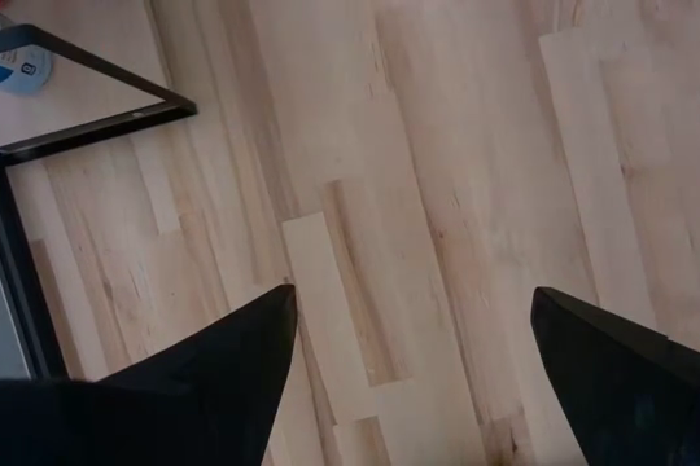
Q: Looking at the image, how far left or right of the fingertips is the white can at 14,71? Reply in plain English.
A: Measured sideways from the fingers, the position of the white can at 14,71 is 0.301m left.
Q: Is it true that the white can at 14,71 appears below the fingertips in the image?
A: No.
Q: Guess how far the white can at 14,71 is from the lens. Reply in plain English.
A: The distance between the lens and the white can at 14,71 is 0.323m.
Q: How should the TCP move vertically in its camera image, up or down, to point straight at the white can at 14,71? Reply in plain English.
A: In the gripper's camera frame, the direction toward the white can at 14,71 is up.
